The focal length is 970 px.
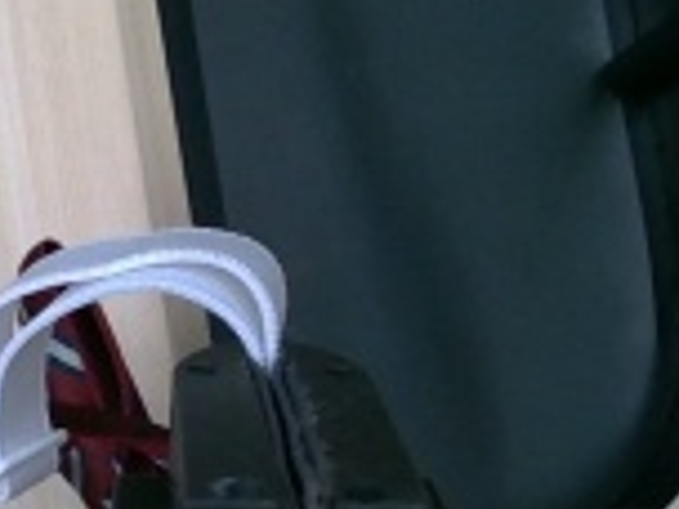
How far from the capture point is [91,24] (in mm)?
318

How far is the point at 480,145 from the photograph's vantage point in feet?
1.084

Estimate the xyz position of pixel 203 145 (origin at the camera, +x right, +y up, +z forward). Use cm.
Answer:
(-4.4, 3.5, 31.4)

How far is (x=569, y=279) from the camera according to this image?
0.330 meters

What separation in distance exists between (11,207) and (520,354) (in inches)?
6.72

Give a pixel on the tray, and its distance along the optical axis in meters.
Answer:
[426, 149], 0.327 meters

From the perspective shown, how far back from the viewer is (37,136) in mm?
310

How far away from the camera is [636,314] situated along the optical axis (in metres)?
0.332

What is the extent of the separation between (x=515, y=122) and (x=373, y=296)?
2.88 inches

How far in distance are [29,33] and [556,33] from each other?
171 millimetres

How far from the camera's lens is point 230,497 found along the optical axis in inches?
2.97

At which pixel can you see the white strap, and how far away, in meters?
[163,274], 0.132 meters

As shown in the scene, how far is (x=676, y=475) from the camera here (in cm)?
30.7

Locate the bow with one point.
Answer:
[73,399]

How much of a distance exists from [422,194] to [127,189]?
95 mm

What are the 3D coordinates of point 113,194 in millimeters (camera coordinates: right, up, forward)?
(-73, 20, 312)

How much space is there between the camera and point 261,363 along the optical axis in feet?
0.374
